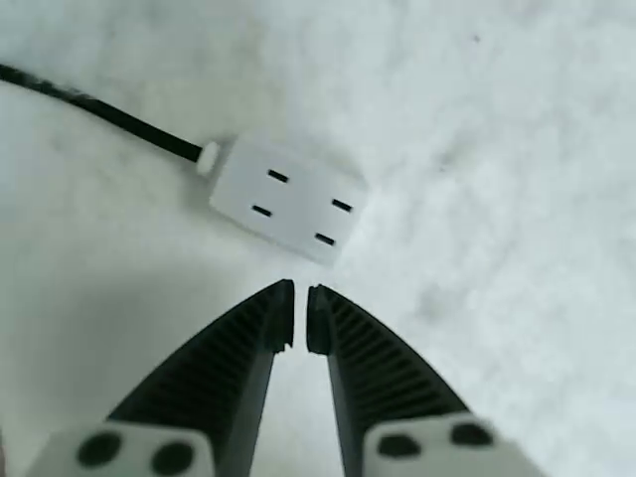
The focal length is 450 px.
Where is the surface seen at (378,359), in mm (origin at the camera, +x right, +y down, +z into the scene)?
(15, 29, 101)

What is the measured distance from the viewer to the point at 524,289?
0.165 metres

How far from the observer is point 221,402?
8.7 cm

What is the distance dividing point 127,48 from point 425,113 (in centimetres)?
10.7

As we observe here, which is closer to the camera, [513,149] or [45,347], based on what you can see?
[513,149]

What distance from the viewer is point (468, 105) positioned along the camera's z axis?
6.08 inches

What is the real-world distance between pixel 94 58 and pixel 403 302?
14.3 centimetres

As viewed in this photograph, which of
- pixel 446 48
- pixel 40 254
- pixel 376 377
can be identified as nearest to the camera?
pixel 376 377

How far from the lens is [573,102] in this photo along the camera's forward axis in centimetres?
15.2

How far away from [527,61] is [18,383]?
22.8cm

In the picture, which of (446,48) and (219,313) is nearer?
(446,48)

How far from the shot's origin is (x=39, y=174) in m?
0.169

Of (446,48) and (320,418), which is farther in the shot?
(320,418)

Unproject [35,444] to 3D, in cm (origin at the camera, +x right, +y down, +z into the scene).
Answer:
(-11.7, 9.0, 19.0)

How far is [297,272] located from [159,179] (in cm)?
6.2

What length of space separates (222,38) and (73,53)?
0.178 feet

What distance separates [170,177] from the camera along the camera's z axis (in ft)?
0.544

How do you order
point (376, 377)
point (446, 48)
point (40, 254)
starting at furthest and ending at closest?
point (40, 254)
point (446, 48)
point (376, 377)

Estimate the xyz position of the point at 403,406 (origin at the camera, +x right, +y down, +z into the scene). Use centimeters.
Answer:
(1.8, 3.4, 8.8)

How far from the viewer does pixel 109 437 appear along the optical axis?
0.074 meters

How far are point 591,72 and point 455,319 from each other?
9.6 centimetres

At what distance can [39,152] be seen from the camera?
0.550ft

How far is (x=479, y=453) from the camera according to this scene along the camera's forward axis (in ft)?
0.236
